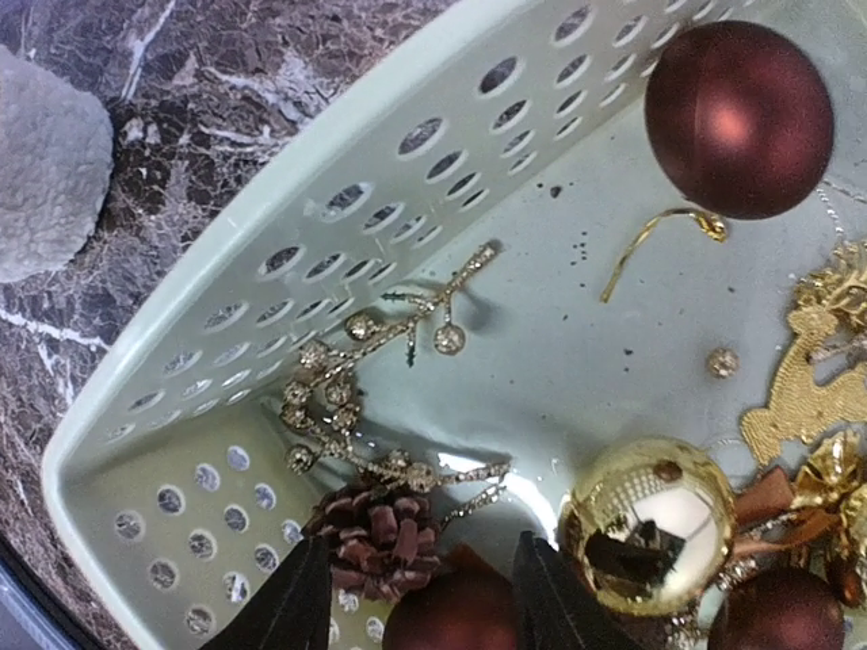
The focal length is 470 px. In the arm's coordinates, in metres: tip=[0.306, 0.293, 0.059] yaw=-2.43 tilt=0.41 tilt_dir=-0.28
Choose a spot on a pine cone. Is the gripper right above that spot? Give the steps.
Pine cone: at (381, 531)
Going straight down, the gripper lands at: (454, 487)
Offset right in the image ≈ -0.016 m
Offset up in the image ≈ -0.006 m
Image right, in the arm's axes = (cos(yaw), sin(yaw)) = (cos(-2.43), sin(-2.43)) = (-0.757, -0.653)
Image up, in the arm's axes = (-sin(yaw), cos(yaw)) = (0.653, -0.757)
Move = offset right * image right + offset up * image up = -0.016 * (-0.757, -0.653) + (-0.006) * (0.653, -0.757) = (0.008, 0.015) m
New position = tip + move = (0.306, 0.293) + (0.008, 0.015) = (0.314, 0.308) m
Distance to move = sqrt(0.008^2 + 0.015^2) = 0.017 m
Lined up (within 0.02 m)? 0.017 < 0.02, so yes
